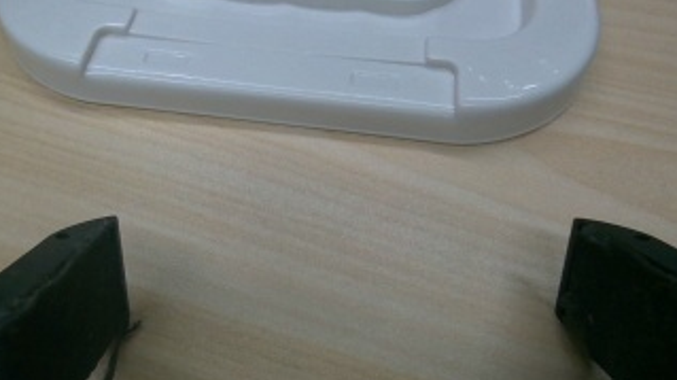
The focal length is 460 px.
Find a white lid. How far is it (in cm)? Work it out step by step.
Pixel: (423, 43)
Endpoints: (13, 45), (595, 45)
Span in pixels = 595 - 13 = 582 px
Physical span ~ 14.9 cm
Distance = focal length * physical span / span in pixels = 460 * 14.9 / 582 = 11.8 cm
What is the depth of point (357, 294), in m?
0.100
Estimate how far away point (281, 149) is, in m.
0.118
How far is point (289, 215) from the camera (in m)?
0.109
